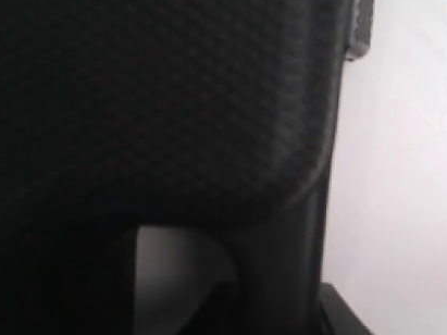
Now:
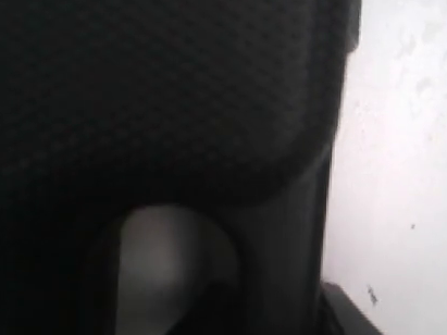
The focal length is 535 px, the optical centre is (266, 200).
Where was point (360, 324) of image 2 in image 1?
on the gripper
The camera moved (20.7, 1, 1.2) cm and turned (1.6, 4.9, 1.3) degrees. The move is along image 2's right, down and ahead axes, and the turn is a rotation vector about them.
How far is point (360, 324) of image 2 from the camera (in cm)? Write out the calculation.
Match in image 1: it moves with the camera, so can't triangulate
Estimated depth ≈ 9.6 cm
